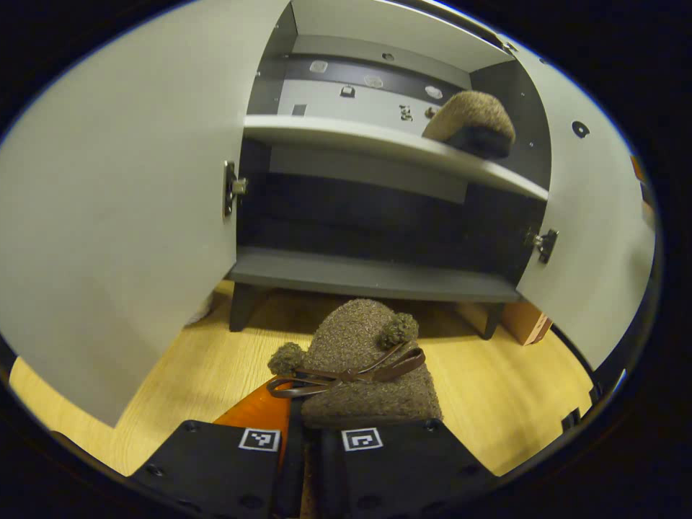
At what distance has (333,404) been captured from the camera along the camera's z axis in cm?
7.7

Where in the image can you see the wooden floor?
(197, 381)

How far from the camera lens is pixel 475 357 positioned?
30.4cm

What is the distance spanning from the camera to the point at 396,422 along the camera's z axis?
0.07m

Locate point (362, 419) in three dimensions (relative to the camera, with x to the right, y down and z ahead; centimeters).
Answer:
(1.0, 7.2, 7.1)

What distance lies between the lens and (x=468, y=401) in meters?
0.22

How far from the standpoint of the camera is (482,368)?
0.28 m

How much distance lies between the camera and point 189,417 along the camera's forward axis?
0.14 metres

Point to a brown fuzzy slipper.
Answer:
(364, 360)

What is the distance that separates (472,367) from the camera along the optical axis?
0.926 feet

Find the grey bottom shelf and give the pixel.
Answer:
[370,278]

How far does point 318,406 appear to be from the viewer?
7.6 centimetres

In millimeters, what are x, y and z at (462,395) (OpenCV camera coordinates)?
(168, 203, 232)

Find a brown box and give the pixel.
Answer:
(525, 324)
